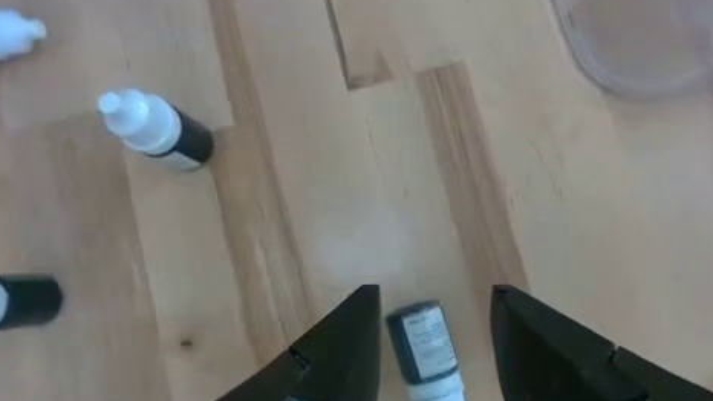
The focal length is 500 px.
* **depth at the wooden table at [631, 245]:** 16.4 centimeters.
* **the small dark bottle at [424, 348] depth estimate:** 15.2 centimeters.
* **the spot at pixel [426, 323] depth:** 15.4 centimeters.
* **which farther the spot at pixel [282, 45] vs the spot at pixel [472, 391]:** The spot at pixel [282, 45].
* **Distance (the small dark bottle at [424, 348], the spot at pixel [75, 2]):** 18.8 centimeters.
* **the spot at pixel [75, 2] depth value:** 20.7 centimeters.
